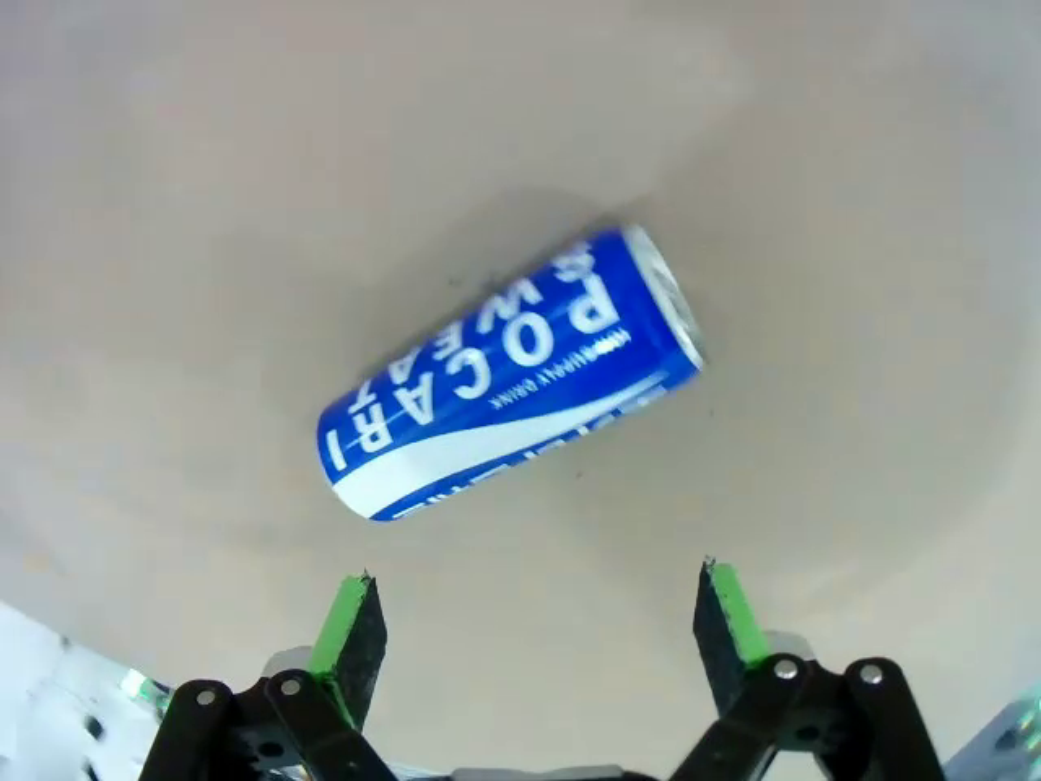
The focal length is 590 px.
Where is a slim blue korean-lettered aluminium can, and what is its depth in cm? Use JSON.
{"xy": [591, 337], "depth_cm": 15.6}
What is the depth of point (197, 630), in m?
0.372
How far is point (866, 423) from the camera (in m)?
0.205
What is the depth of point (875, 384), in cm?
19.7
